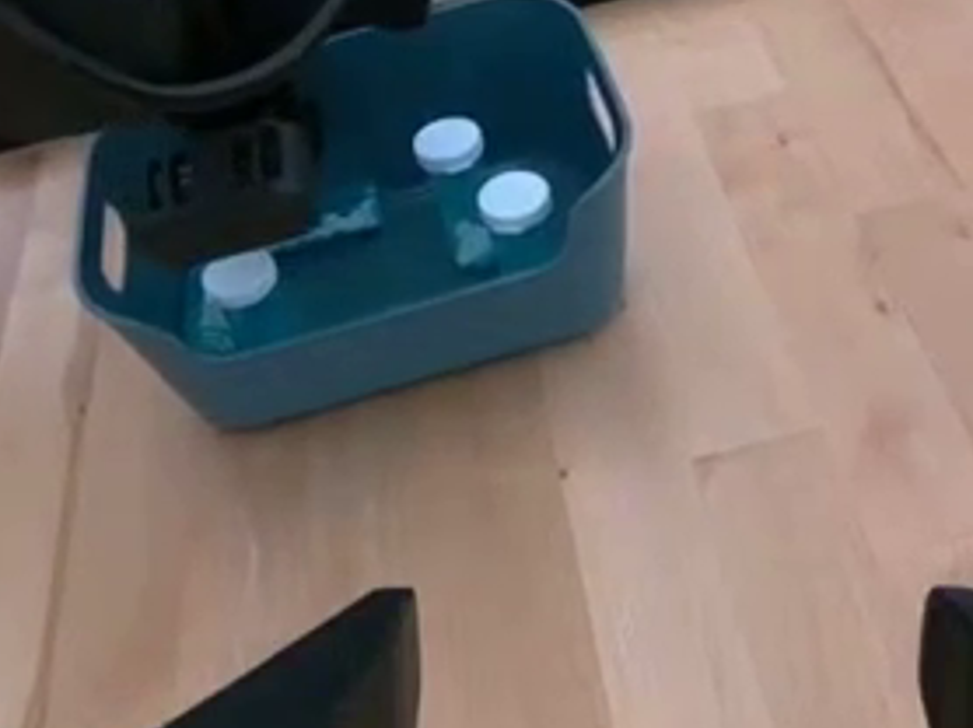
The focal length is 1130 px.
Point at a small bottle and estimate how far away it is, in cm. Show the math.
Position in the image: (449, 145)
Endpoints: (446, 121), (455, 260)
Size in the image = √((455 - 446)² + (260 - 121)²) = 139 px
Actual size ≈ 5.8 cm
Depth = focal length × actual size / size in the image = 1130 × 5.8 / 139 = 47.2 cm
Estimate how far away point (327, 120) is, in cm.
49.0
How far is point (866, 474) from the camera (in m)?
0.383
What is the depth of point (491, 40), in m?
0.476
